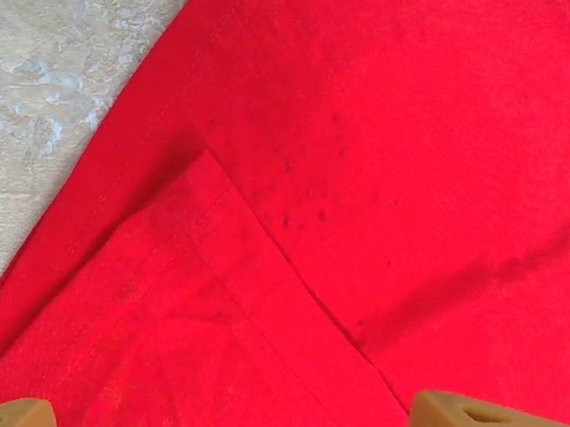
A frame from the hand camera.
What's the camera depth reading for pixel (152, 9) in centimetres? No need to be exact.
About 17 cm.

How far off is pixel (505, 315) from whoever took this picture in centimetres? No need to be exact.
Looks like 26 cm.

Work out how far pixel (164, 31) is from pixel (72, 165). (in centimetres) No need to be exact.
Roughly 5 cm in a straight line.

